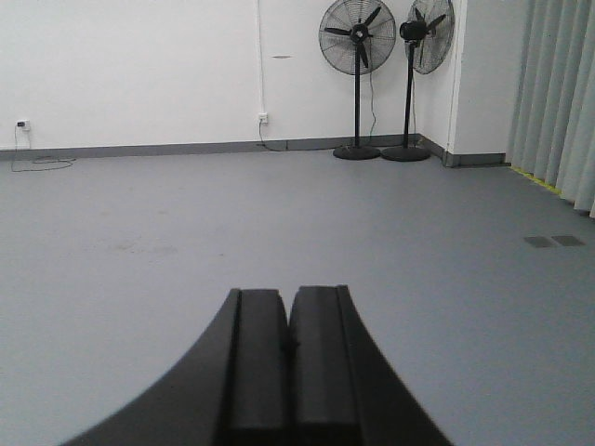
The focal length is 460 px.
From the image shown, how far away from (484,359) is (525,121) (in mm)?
2113

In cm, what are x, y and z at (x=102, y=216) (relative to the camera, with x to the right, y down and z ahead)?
(-108.1, 8.6, 272.3)

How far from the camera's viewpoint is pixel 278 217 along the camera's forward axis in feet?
8.523

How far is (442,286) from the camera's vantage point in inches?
72.91

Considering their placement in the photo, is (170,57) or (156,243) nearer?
(156,243)

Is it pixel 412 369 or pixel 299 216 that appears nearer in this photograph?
pixel 412 369

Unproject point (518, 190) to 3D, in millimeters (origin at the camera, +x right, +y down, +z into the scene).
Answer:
(1434, -71, 2852)

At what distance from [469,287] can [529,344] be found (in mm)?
365

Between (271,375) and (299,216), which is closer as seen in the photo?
(271,375)

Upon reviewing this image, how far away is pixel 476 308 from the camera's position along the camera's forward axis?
5.583 ft

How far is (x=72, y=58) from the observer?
3780mm

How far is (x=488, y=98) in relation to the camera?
10.406 ft

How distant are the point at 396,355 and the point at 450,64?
8.073 ft

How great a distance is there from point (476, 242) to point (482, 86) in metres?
1.426

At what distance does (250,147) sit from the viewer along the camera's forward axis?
4.050 metres

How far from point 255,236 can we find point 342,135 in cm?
192.3

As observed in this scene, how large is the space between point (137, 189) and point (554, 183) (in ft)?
8.839

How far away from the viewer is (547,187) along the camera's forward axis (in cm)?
288.3

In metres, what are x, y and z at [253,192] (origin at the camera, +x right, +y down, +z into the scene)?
(-0.215, -0.063, 3.017)

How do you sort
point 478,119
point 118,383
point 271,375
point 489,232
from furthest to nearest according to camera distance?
point 478,119 > point 489,232 > point 118,383 > point 271,375

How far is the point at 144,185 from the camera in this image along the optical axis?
10.716 feet

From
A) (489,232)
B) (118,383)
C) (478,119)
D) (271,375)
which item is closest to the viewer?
(271,375)

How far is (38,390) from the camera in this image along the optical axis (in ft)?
4.562
